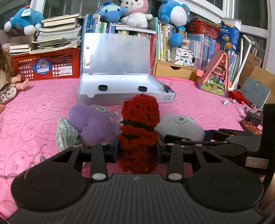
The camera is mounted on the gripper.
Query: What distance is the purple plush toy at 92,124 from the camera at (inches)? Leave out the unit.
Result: 6.8
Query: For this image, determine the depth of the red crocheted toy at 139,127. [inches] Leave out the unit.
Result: 5.1
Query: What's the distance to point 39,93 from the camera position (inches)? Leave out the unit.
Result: 13.9
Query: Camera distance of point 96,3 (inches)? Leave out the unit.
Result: 24.0
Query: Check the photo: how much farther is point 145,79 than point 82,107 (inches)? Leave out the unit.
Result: 15.3
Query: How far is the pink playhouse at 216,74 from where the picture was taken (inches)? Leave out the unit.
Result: 22.9
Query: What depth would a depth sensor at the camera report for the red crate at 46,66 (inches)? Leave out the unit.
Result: 18.2
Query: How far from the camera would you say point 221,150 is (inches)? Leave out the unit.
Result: 4.7
